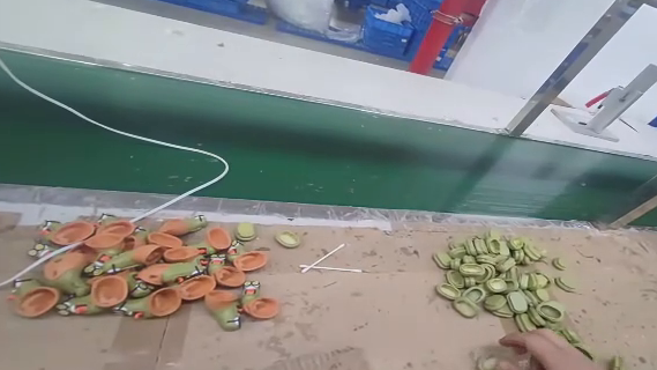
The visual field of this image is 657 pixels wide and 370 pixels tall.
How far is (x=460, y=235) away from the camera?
541 mm

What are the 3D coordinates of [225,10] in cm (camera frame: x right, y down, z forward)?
(-81.1, -190.9, 326.9)

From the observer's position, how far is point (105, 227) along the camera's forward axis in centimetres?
43.1

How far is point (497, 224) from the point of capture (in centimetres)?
58.7

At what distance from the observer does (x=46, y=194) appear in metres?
0.490

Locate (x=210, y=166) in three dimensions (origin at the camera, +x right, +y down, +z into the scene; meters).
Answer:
(-0.168, -0.034, 0.580)

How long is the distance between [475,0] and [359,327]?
1884 mm

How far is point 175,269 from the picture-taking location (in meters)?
0.387

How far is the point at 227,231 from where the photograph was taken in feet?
1.506

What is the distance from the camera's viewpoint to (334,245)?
0.482 meters

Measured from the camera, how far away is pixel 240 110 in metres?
0.709

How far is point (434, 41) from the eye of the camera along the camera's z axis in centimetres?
173.6

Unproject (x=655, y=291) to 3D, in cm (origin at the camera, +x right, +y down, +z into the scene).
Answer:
(56.0, 24.2, 52.0)
